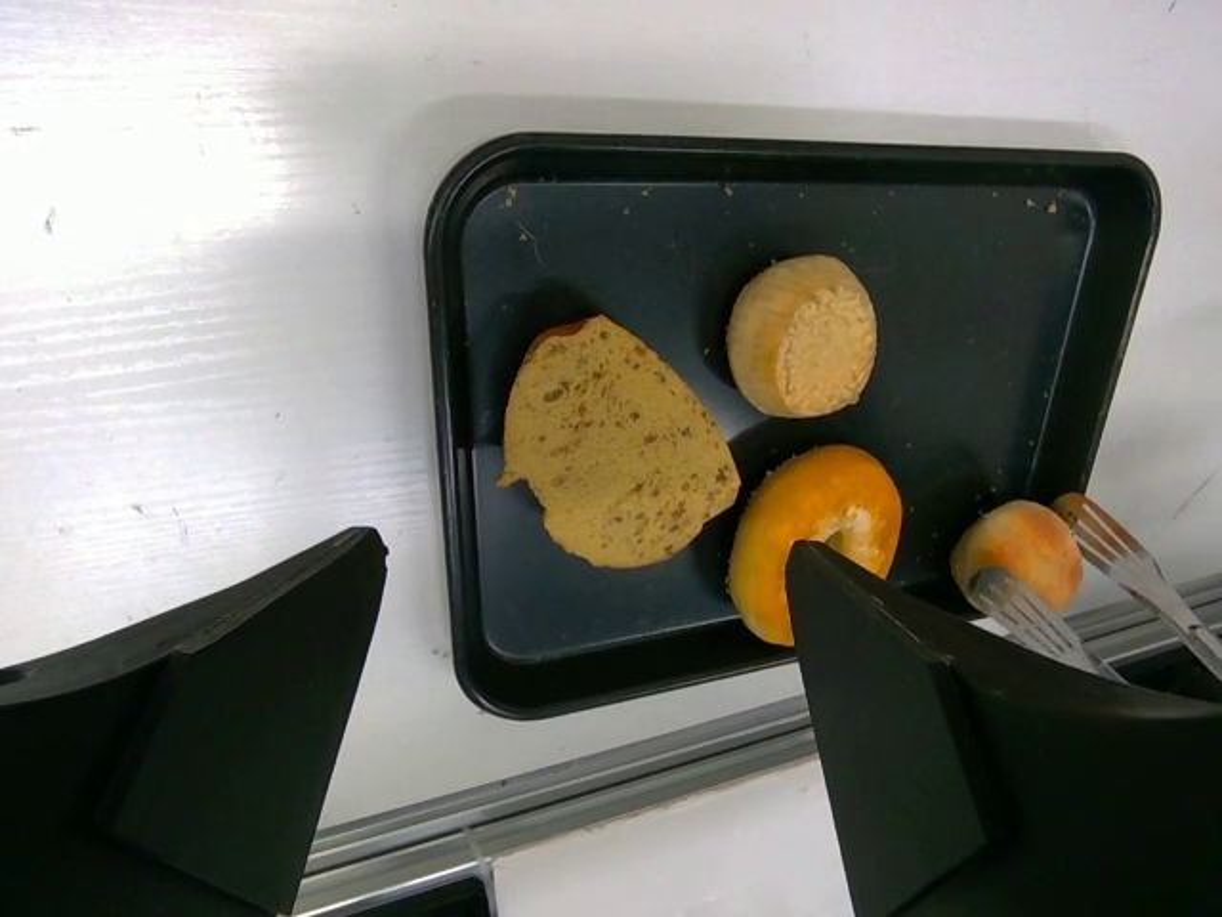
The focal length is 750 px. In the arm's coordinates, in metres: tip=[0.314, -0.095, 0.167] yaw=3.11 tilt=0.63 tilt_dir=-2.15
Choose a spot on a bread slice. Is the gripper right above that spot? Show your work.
Bread slice: at (615, 444)
Spot straight below the gripper: (461, 386)
Error right in the image ≈ 0.058 m
Error up in the image ≈ -0.026 m
Image right, in the arm's axes = (cos(yaw), sin(yaw)) = (cos(3.11), sin(3.11)) = (-1.000, 0.032)
Image up, in the arm's axes = (-sin(yaw), cos(yaw)) = (-0.032, -1.000)
Move = error right × image right + error up × image up = 0.058 × (-1.000, 0.032) + (-0.026) × (-0.032, -1.000) = (-0.057, 0.028) m
Goal = tip + move = (0.314, -0.095) + (-0.057, 0.028) = (0.257, -0.067) m
Length of the move = √((-0.057)² + 0.028²) = 0.064 m
Lined up (within 0.02 m)? 0.064 ≥ 0.02, so no
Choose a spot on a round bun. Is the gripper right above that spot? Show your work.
Round bun: at (802, 337)
Spot straight below the gripper: (461, 386)
Error right in the image ≈ 0.129 m
Error up in the image ≈ 0.014 m
Image right, in the arm's axes = (cos(yaw), sin(yaw)) = (cos(3.11), sin(3.11)) = (-1.000, 0.032)
Image up, in the arm's axes = (-sin(yaw), cos(yaw)) = (-0.032, -1.000)
Move = error right × image right + error up × image up = 0.129 × (-1.000, 0.032) + 0.014 × (-0.032, -1.000) = (-0.129, -0.010) m
Goal = tip + move = (0.314, -0.095) + (-0.129, -0.010) = (0.185, -0.105) m
Length of the move = √((-0.129)² + (-0.010)²) = 0.129 m
Lined up (within 0.02 m)? 0.129 ≥ 0.02, so no
